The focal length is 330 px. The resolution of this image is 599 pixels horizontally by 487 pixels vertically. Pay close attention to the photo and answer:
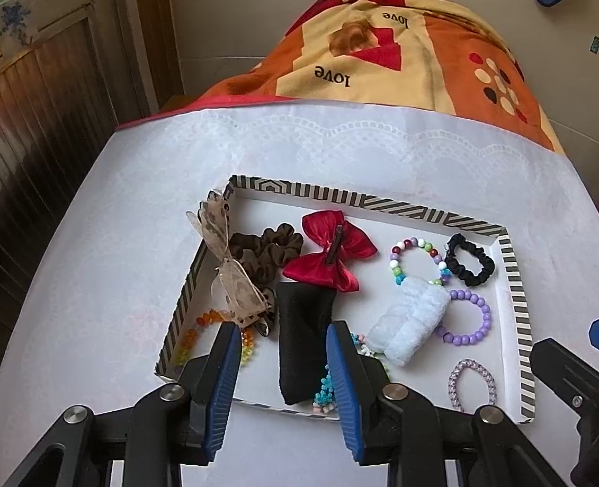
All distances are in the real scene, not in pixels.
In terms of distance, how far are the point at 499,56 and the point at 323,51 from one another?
37.6 centimetres

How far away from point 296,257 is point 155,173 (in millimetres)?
221

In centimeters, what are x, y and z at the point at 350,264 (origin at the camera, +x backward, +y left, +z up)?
(-32.9, -5.2, -2.1)

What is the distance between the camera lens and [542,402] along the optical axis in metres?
0.24

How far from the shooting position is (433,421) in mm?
65

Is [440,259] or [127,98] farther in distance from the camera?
[127,98]

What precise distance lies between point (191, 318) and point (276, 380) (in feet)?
0.30

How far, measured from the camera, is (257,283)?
295 mm

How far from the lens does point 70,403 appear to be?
21.8 cm

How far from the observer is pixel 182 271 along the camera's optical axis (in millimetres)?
312

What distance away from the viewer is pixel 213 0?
1.790 ft

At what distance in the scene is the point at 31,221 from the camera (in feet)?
1.23

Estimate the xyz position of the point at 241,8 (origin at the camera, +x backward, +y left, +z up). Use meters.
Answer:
(-0.561, 0.119, 0.507)

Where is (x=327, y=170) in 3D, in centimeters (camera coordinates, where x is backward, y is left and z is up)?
(-37.7, -3.3, 8.6)

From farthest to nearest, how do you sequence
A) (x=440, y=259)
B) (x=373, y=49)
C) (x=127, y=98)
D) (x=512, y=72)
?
1. (x=127, y=98)
2. (x=512, y=72)
3. (x=373, y=49)
4. (x=440, y=259)

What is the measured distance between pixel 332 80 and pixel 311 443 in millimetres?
446

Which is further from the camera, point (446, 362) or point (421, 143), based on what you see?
point (421, 143)

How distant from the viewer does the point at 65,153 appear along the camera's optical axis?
43.1 centimetres

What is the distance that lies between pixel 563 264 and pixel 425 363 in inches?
11.23

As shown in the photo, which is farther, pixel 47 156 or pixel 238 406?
pixel 47 156

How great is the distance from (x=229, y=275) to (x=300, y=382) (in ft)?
0.36

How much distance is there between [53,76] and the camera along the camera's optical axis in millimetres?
348

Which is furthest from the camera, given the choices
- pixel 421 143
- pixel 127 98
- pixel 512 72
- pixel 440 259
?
pixel 127 98
